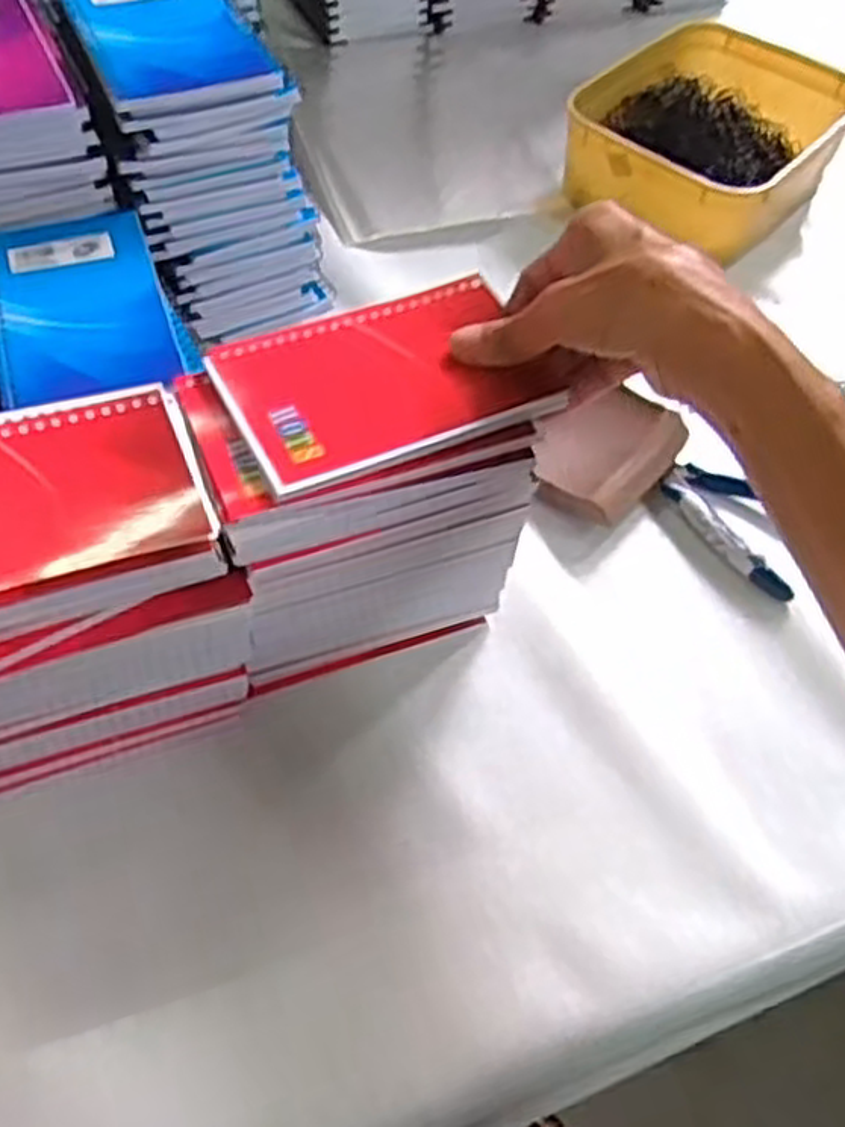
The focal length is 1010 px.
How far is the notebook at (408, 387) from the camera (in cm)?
42.6
